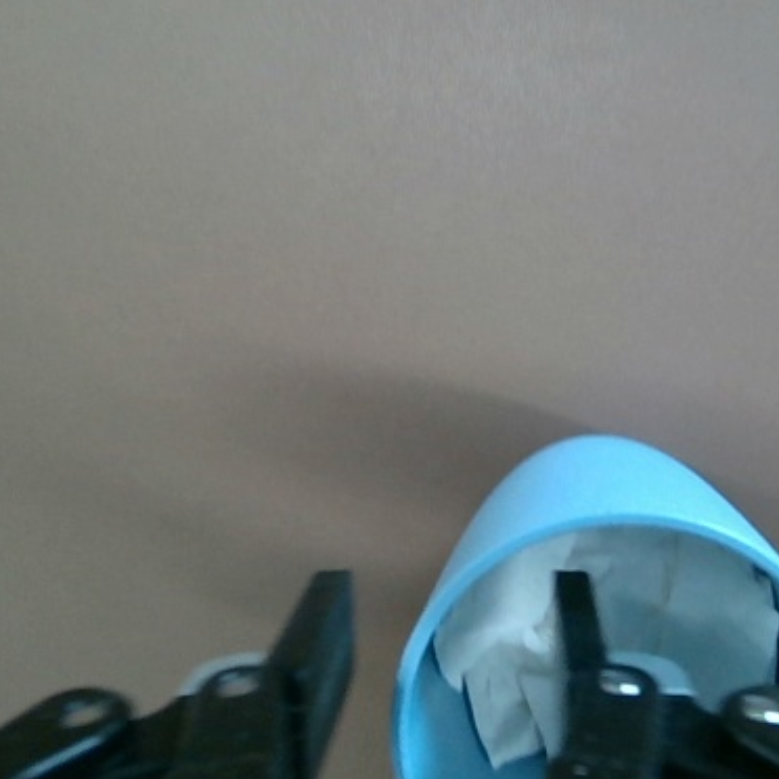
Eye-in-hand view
Aligning the TCP with the sky blue cup at (585, 480) requires a shift to the right.
The up/down move of the end effector in its own frame that lines it up with the sky blue cup at (585, 480) is 1.0 in up.
In the gripper's forward direction, the gap from the tips to the sky blue cup at (585, 480) measures 0.5 in.
